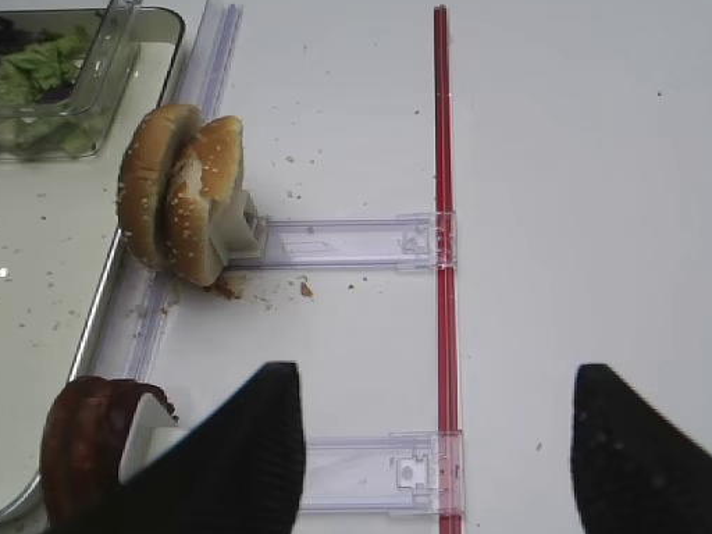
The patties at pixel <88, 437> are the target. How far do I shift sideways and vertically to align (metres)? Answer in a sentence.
Move 0.140 metres to the left and 0.105 metres down to align with the patties at pixel <88, 437>.
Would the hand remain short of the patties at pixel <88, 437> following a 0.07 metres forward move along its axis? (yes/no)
Yes
